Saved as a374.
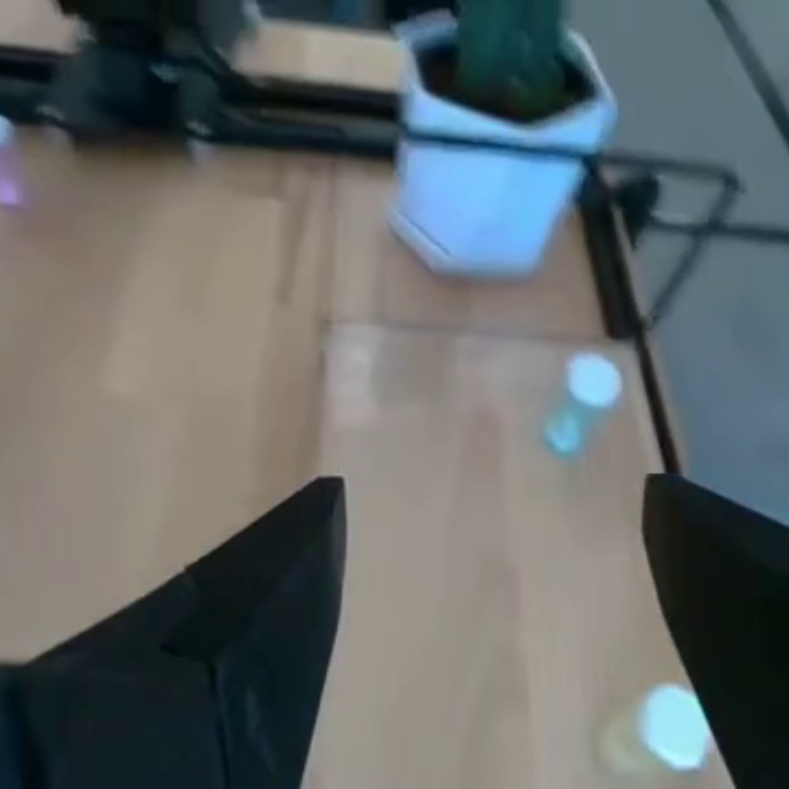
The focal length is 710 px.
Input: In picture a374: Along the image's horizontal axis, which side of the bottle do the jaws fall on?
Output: Left
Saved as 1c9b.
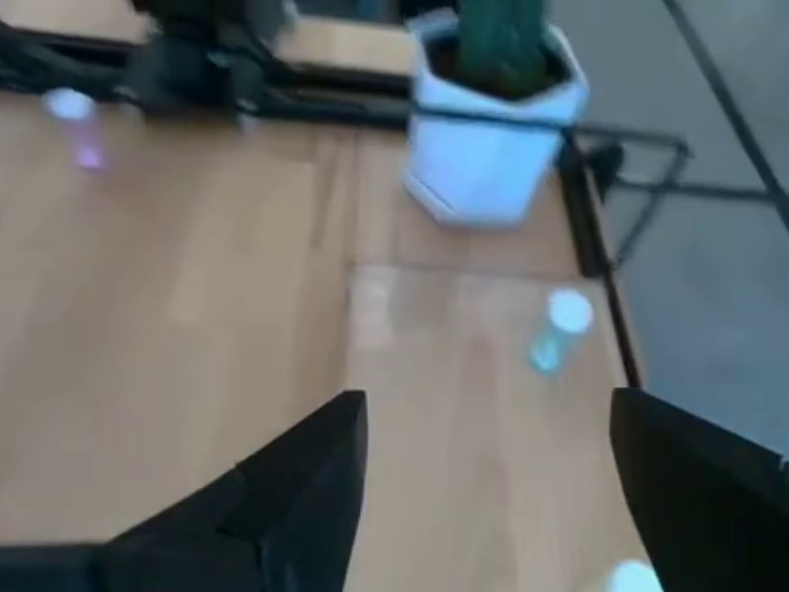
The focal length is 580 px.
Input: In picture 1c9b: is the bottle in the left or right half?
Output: Right
